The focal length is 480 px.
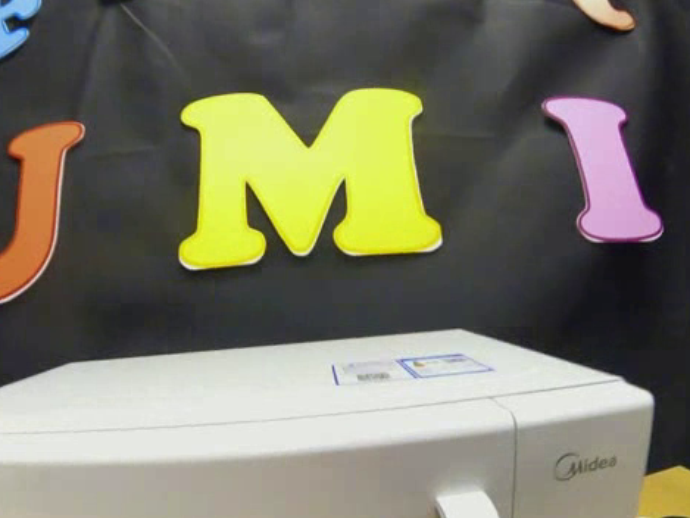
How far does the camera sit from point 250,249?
1.942 ft

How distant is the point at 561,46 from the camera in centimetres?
72.8

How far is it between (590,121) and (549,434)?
27.78 inches

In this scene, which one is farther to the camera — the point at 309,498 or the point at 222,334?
the point at 222,334

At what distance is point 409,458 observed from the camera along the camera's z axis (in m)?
0.143

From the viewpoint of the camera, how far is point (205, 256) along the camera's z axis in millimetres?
579

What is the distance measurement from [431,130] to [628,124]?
0.362 metres

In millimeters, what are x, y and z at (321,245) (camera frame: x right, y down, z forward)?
(-30, -21, 609)

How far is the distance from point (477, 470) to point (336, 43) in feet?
2.326

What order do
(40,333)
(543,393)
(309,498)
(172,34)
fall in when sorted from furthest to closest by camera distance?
1. (172,34)
2. (40,333)
3. (543,393)
4. (309,498)

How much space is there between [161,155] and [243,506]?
1.860 feet

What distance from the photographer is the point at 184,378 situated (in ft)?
0.859

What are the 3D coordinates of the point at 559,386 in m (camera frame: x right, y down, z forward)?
(0.093, 0.059, 0.181)

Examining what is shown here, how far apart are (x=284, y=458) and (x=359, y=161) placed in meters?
0.549

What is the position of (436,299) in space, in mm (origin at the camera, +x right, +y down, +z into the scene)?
(119, 58, 605)

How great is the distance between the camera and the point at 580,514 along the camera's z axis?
147 millimetres

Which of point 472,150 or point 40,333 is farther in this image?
point 472,150

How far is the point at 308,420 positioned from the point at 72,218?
1.785ft

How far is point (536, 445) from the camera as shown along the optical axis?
14.8cm

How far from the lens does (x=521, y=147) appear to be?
2.170 feet

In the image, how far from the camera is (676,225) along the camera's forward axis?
2.130ft

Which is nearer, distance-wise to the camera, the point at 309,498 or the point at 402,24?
the point at 309,498

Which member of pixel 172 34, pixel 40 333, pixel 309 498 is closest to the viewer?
pixel 309 498
